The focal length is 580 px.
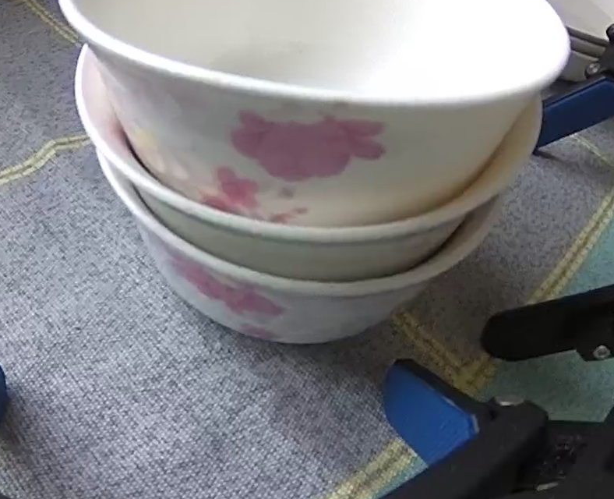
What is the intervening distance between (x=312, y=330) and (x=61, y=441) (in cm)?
7.0

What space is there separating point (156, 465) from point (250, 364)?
38mm

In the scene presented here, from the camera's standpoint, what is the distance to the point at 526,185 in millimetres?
228

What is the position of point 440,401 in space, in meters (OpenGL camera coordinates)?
(0.030, -0.033, -0.122)

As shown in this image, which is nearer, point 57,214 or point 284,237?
point 284,237

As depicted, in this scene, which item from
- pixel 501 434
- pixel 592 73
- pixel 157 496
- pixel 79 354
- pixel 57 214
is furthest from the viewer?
pixel 592 73

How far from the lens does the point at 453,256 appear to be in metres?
0.127

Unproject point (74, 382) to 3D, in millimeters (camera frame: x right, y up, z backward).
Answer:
(-62, -37, -146)

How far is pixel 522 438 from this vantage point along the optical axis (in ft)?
0.309

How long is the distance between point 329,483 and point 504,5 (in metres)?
0.130

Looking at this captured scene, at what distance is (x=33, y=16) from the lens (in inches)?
10.40

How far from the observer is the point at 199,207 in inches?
4.09

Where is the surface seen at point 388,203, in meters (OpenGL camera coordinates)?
(0.015, 0.008, -0.103)

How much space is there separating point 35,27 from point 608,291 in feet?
0.907

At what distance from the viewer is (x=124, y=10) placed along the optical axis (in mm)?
129

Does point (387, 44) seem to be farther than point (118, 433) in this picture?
Yes

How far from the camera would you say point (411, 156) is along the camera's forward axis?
0.093m

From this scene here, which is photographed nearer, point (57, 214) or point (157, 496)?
point (157, 496)

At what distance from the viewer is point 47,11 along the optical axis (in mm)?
269

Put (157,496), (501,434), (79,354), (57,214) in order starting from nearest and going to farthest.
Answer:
(501,434), (157,496), (79,354), (57,214)

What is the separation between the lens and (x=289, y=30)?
16.6 cm

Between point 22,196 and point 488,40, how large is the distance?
0.158 m

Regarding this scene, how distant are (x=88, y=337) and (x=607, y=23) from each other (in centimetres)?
35.1
